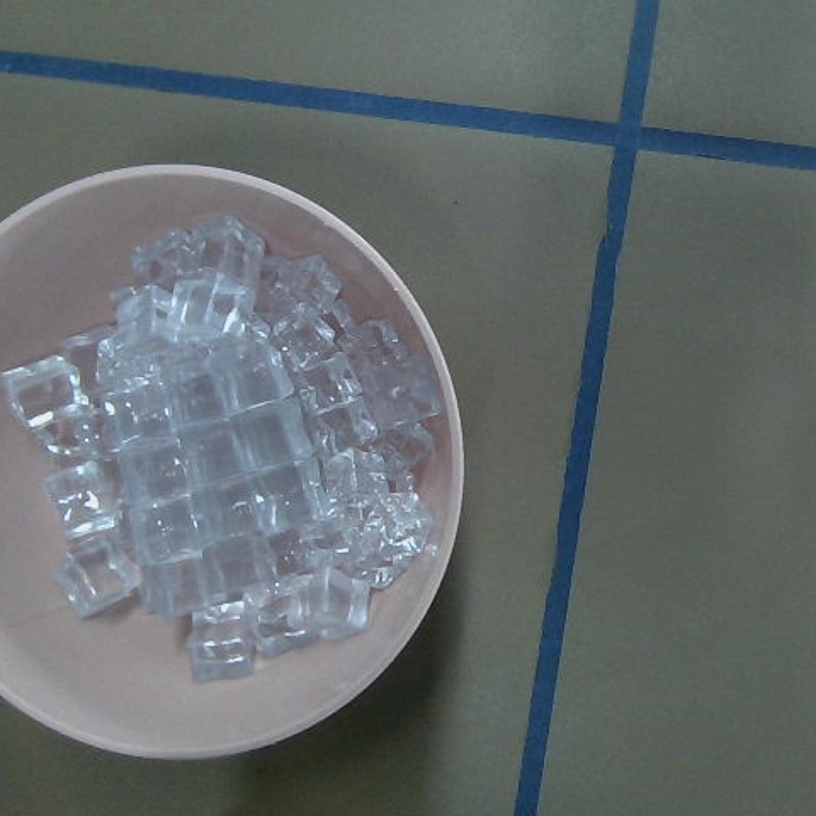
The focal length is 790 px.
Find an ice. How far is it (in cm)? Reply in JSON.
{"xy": [43, 386], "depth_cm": 31.5}
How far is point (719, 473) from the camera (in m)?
0.35
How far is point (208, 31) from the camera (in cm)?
36.1
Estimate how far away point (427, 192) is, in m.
0.35
